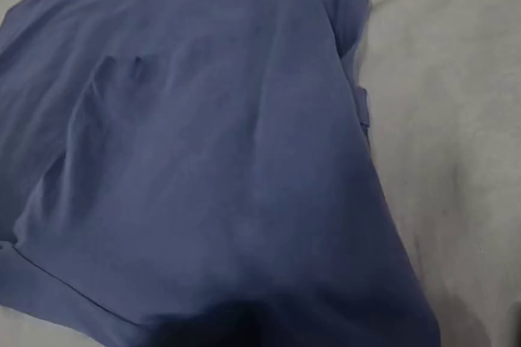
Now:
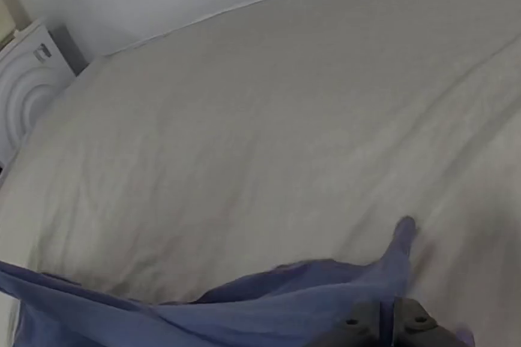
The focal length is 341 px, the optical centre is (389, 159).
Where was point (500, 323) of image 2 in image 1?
[485, 65]
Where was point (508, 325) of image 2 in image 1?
[495, 68]
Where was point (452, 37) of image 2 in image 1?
out of view
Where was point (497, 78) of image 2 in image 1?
out of view
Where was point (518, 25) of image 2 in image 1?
out of view
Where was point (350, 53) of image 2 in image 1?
out of view
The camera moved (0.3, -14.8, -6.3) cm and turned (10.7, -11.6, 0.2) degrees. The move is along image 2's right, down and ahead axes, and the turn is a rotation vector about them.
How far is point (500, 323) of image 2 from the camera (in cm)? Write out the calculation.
In image 1: (485, 65)
Lens distortion: too large to triangulate
Depth by eye ≈ 23.9 cm
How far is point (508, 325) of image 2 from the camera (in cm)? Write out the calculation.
In image 1: (495, 68)
Lens distortion: too large to triangulate
Depth by eye ≈ 23.7 cm
